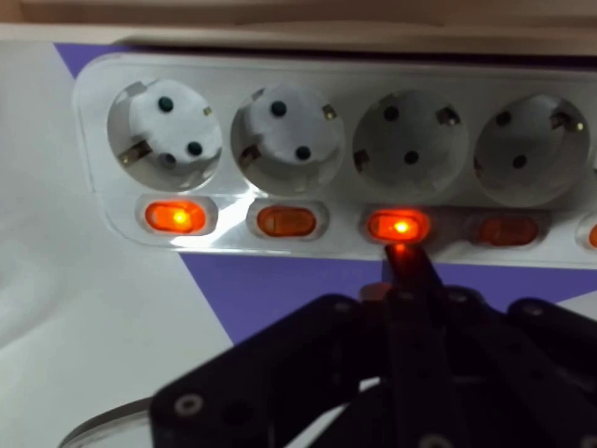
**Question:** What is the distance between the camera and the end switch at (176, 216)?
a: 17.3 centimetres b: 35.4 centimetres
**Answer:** a

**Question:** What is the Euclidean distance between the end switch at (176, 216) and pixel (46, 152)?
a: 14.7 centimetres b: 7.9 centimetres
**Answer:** b

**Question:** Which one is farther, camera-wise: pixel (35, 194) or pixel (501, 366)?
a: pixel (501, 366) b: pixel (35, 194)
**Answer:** b

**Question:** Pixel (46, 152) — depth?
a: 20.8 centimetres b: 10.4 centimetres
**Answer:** a

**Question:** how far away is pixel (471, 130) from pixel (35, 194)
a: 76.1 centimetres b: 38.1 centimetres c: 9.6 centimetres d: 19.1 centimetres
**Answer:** d

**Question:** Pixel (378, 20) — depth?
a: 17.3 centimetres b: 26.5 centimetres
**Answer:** a

